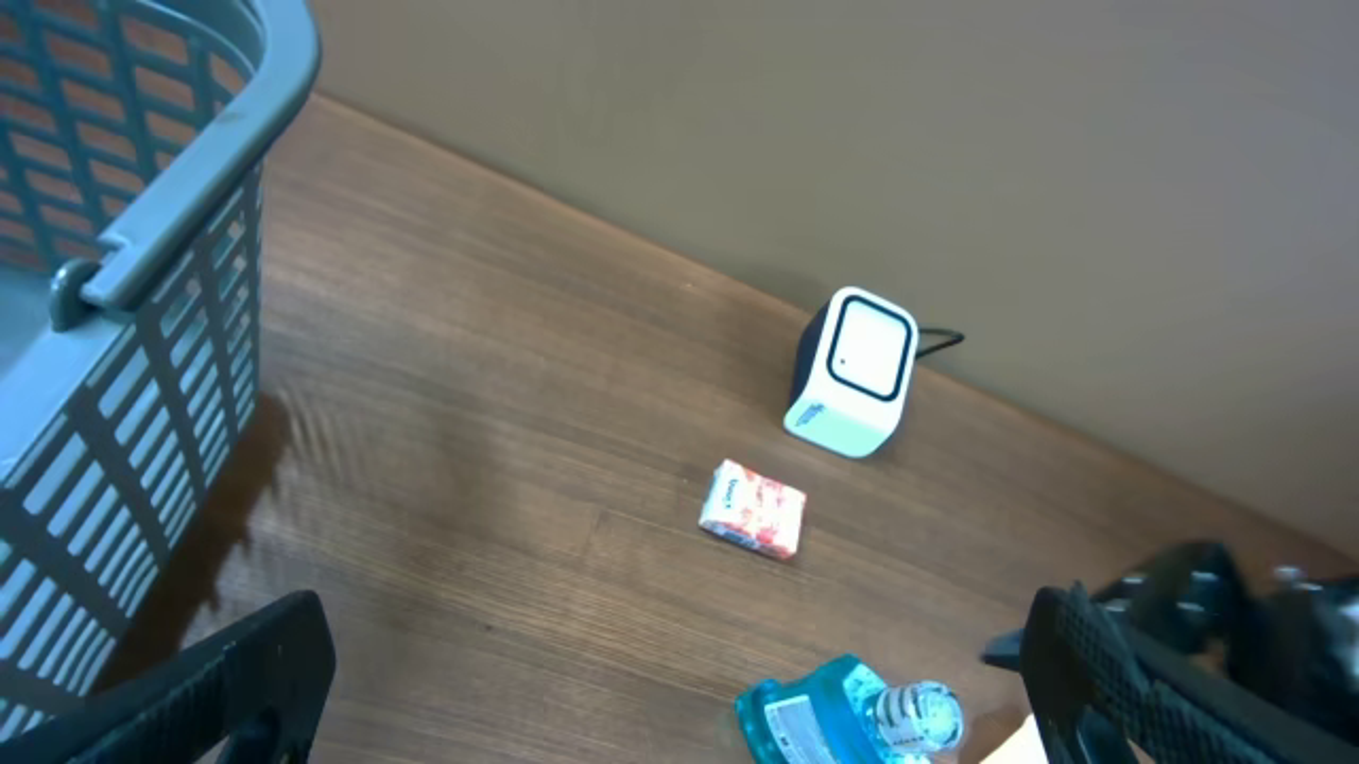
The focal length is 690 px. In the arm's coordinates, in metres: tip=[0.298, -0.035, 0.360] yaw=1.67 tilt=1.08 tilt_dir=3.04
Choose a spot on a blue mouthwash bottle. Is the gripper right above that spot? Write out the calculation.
Blue mouthwash bottle: pixel (833, 718)
Going straight down, the gripper lands: below the picture
Offset right in the picture ≈ 0.186 m
Offset up in the picture ≈ 0.031 m
Picture right, in the arm's axes = (cos(yaw), sin(yaw)) = (cos(1.67), sin(1.67)) = (-0.099, 0.995)
Picture up, in the arm's axes = (-sin(yaw), cos(yaw)) = (-0.995, -0.099)
Move = offset right · picture right + offset up · picture up = 0.186 · (-0.099, 0.995) + 0.031 · (-0.995, -0.099) = (-0.049, 0.182) m
New position = tip + move = (0.298, -0.035) + (-0.049, 0.182) = (0.249, 0.147) m
Length of the move = √((-0.049)² + 0.182²) = 0.188 m
Lined up (within 0.02 m)? 0.188 ≥ 0.02, so no
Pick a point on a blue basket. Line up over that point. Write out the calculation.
Blue basket: pixel (153, 88)
Going straight down, the gripper lands: below the picture
Offset right in the picture ≈ -0.193 m
Offset up in the picture ≈ 0.257 m
Picture right, in the arm's axes = (cos(yaw), sin(yaw)) = (cos(1.67), sin(1.67)) = (-0.099, 0.995)
Picture up, in the arm's axes = (-sin(yaw), cos(yaw)) = (-0.995, -0.099)
Move = offset right · picture right + offset up · picture up = -0.193 · (-0.099, 0.995) + 0.257 · (-0.995, -0.099) = (-0.237, -0.217) m
New position = tip + move = (0.298, -0.035) + (-0.237, -0.217) = (0.061, -0.252) m
Length of the move = √((-0.237)² + (-0.217)²) = 0.321 m
Already lined up (within 0.02 m)? 0.321 ≥ 0.02, so no
